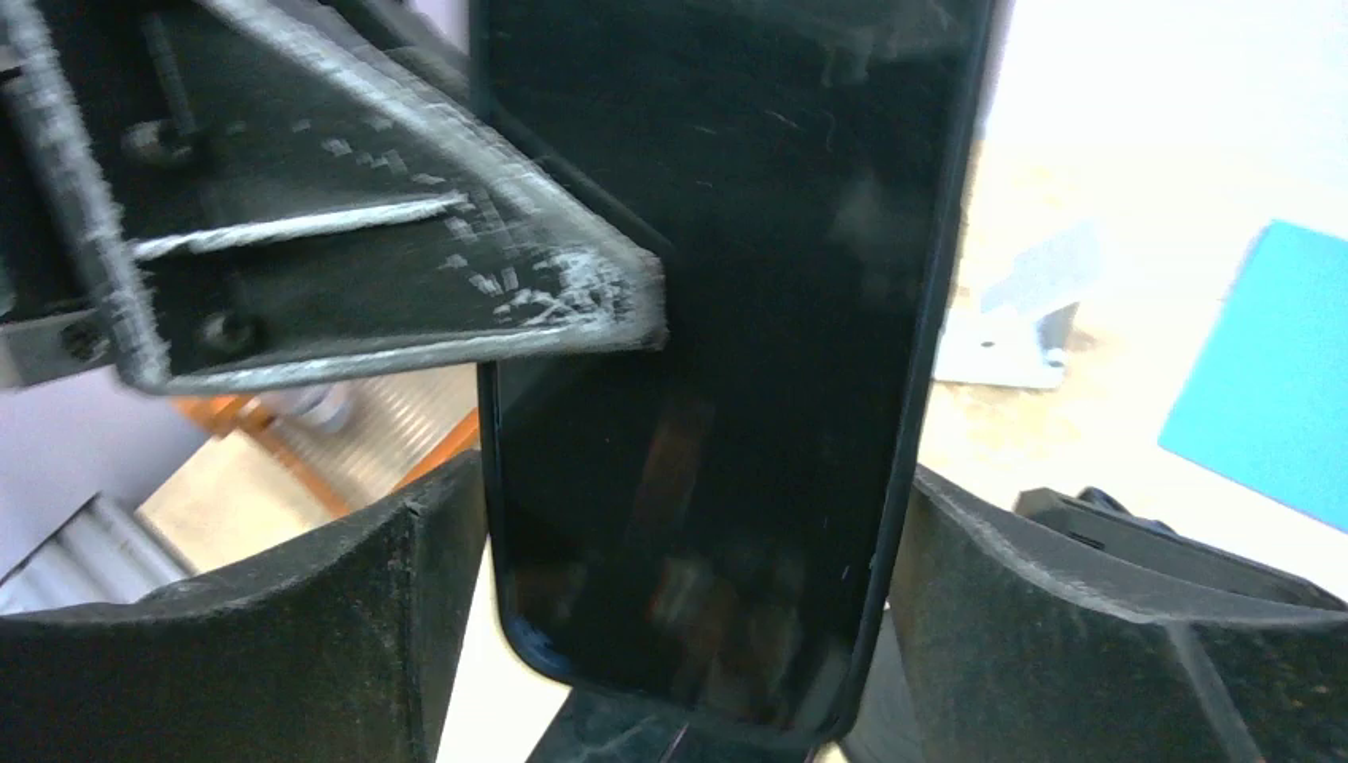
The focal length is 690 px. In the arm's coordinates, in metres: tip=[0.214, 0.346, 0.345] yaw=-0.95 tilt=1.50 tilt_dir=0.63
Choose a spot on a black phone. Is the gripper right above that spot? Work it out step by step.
Black phone: at (751, 126)
Where the gripper would land: (679, 463)
Error right in the picture ≈ 0.023 m
Error up in the picture ≈ 0.012 m
Picture right, in the arm's axes = (cos(yaw), sin(yaw)) = (cos(-0.95), sin(-0.95)) = (0.582, -0.813)
Picture up, in the arm's axes = (-sin(yaw), cos(yaw)) = (0.813, 0.582)
Move = error right * picture right + error up * picture up = 0.023 * (0.582, -0.813) + 0.012 * (0.813, 0.582) = (0.023, -0.012) m
Target = tip + move = (0.214, 0.346) + (0.023, -0.012) = (0.237, 0.334) m
Distance to move = sqrt(0.023^2 + (-0.012)^2) = 0.026 m
Lined up (within 0.02 m)? 0.026 >= 0.02, so no
